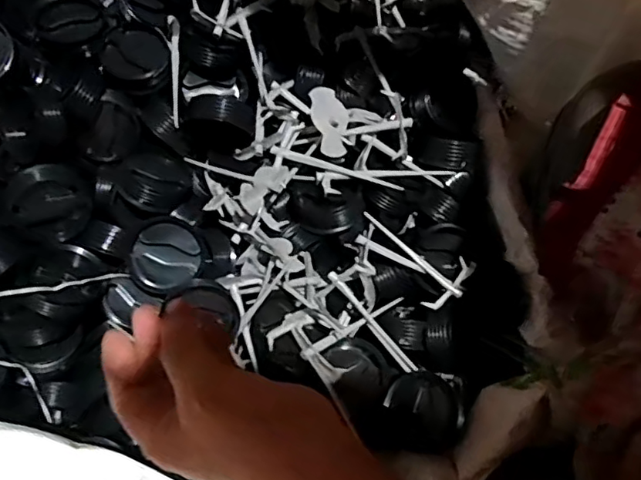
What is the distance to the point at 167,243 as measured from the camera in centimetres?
51.5

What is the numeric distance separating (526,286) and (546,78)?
208mm

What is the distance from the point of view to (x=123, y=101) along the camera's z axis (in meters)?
0.545

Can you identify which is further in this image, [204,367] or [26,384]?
[26,384]

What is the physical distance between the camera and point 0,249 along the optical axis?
0.489m

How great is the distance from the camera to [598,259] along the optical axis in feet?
1.358

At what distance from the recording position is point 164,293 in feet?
1.692

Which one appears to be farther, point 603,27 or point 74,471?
point 603,27

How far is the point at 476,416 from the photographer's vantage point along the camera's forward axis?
1.591 ft

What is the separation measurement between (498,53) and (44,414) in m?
0.547

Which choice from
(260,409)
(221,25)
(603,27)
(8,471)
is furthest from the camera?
(221,25)

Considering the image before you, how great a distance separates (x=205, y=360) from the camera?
262 millimetres

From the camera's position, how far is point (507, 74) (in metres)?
0.551

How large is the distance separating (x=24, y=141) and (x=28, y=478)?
295mm

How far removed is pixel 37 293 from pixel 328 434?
0.314m

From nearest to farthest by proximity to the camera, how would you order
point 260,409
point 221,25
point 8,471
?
1. point 260,409
2. point 8,471
3. point 221,25

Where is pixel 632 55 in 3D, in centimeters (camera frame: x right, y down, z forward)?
(27.8, -16.4, 47.4)

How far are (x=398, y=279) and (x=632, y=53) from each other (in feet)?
0.966

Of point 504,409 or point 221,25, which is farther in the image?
point 221,25

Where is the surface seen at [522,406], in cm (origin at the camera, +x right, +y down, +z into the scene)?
(17.5, 14.4, 46.3)

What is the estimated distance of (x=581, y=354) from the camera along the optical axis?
0.493 m

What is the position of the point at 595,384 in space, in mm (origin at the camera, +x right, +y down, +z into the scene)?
(236, 124, 456)

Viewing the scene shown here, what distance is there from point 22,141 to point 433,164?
389mm
